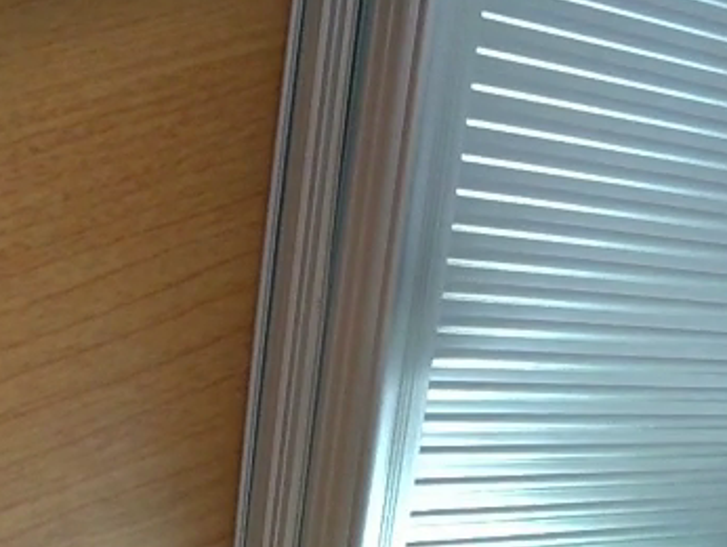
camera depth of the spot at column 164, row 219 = 0.16 meters.
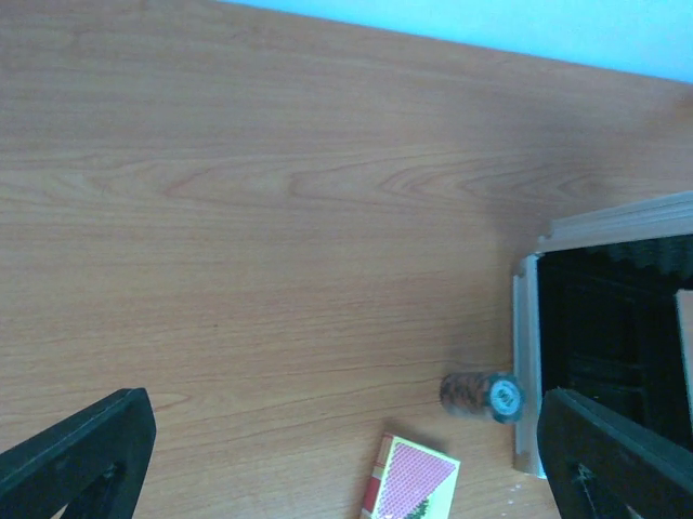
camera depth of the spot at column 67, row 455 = 0.07 meters.
